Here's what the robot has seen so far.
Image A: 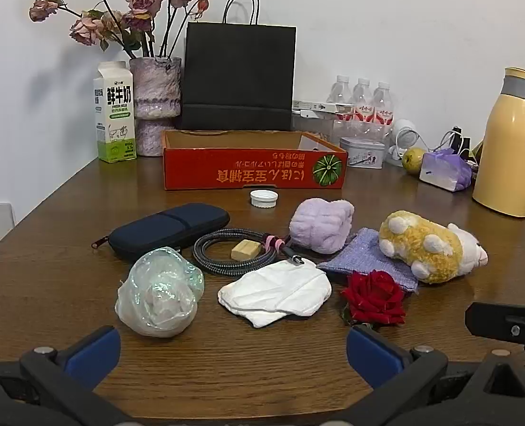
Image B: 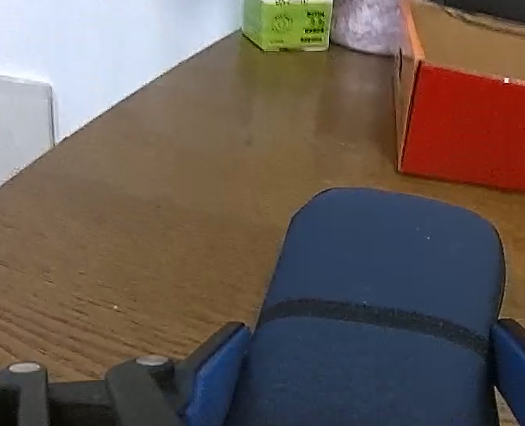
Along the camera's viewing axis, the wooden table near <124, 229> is 0.28m out.
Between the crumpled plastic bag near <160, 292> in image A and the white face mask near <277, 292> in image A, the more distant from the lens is the white face mask.
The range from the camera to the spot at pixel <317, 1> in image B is 0.54m.
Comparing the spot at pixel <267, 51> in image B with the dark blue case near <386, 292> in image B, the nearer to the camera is the dark blue case near <386, 292> in image B.
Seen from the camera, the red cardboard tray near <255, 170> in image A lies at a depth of 0.60m.
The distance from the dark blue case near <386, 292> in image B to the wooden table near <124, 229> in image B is 0.16m.
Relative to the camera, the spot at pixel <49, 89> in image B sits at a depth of 0.87m.
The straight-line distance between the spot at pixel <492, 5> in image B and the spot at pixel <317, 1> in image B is 0.17m.
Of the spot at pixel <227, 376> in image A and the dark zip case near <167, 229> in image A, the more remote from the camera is the dark zip case near <167, 229> in image A.
